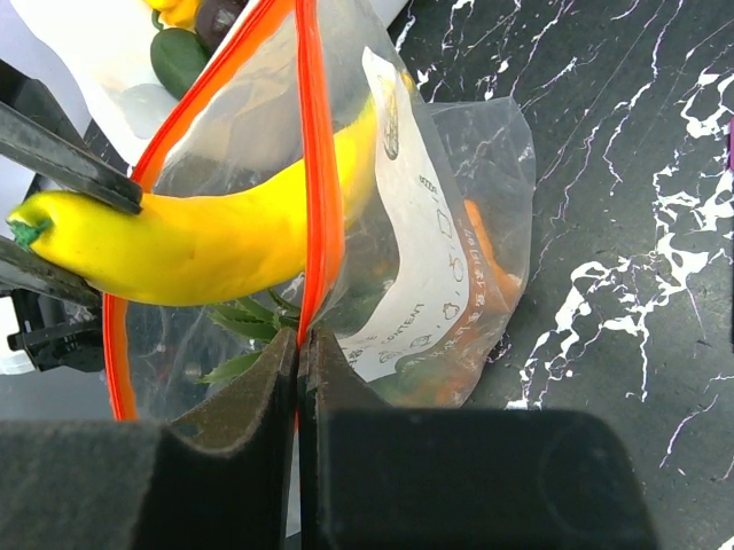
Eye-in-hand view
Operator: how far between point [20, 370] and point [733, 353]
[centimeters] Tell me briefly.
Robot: Looks like 50.1 cm.
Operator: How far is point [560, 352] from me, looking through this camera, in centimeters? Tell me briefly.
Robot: Looks like 33.8 cm.
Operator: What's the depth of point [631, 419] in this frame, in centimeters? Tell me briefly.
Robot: The camera is 31.7 cm from point [631, 419].
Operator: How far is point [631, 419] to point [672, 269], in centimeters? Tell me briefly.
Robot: Looks like 9.5 cm.
